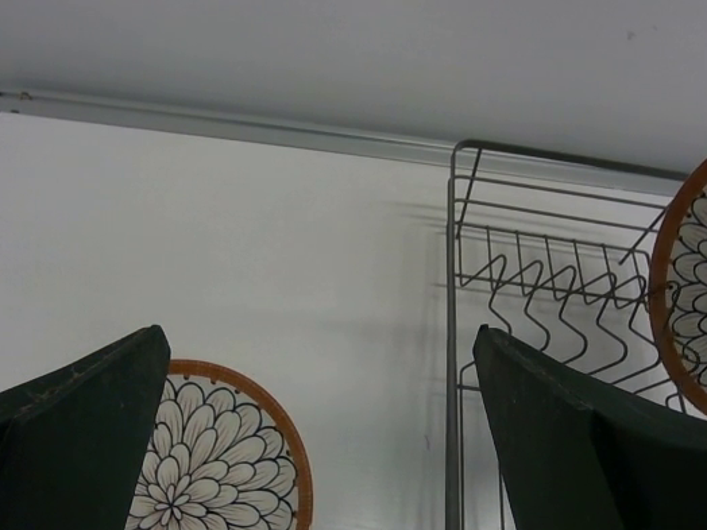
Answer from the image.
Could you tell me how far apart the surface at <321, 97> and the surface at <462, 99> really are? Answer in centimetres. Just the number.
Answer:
16.0
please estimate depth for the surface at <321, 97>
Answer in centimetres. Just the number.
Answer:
60.8
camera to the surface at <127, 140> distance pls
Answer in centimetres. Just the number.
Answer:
55.5
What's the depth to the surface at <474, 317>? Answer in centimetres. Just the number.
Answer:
49.3
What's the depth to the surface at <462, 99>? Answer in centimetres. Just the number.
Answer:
60.7
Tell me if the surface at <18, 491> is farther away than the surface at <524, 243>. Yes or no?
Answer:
No.
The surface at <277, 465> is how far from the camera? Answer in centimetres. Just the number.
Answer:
38.5
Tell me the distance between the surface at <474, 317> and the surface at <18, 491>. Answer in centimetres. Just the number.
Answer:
44.5
